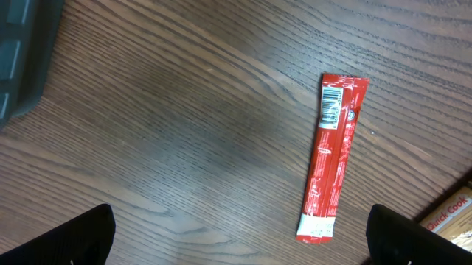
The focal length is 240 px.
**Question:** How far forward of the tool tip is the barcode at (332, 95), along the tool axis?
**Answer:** 4.4 in forward.

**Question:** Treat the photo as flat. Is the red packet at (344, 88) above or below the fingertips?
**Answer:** Above.

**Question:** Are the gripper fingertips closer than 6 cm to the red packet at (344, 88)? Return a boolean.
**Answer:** false

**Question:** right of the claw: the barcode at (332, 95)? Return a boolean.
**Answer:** true

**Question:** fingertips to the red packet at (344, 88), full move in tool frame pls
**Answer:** 3.3 in right / 0.8 in up / 4.4 in forward.

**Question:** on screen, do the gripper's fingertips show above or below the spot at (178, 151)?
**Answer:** Below.

